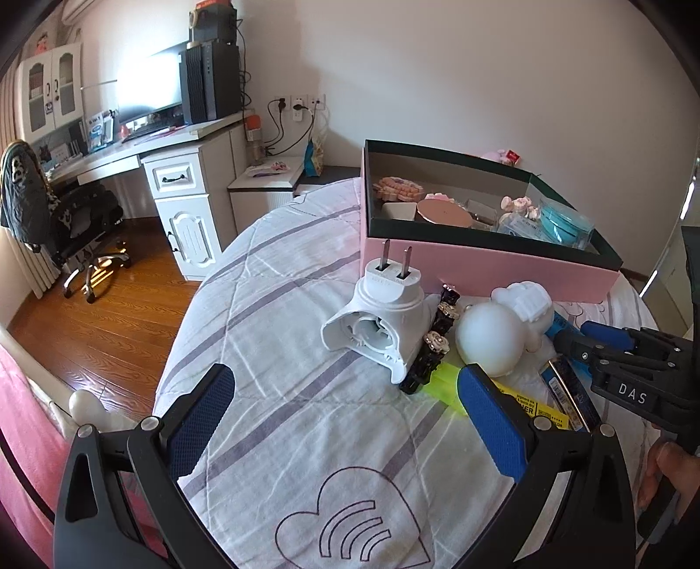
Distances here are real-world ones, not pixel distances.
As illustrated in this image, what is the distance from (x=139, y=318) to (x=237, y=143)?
3.112ft

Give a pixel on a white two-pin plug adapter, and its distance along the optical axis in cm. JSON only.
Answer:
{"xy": [385, 315], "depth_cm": 13.1}

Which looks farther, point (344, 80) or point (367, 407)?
point (344, 80)

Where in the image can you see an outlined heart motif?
(350, 525)

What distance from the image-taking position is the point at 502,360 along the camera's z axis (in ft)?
0.422

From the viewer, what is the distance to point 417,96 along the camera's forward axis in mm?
1022

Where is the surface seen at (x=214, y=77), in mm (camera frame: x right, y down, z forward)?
(-518, -841, 733)

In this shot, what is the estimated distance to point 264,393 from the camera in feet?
0.440

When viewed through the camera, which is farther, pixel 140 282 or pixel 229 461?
pixel 140 282

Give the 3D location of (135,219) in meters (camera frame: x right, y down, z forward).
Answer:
(-1.642, -0.544, 1.607)

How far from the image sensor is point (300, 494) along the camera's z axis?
0.096 m

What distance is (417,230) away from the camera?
16.9 centimetres

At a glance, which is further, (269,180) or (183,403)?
(269,180)

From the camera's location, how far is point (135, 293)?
1.141 metres

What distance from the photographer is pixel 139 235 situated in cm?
153.6

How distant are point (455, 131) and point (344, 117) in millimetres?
569

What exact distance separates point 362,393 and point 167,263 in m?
1.575

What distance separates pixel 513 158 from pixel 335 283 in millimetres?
1491

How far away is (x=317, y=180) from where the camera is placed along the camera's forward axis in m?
1.145
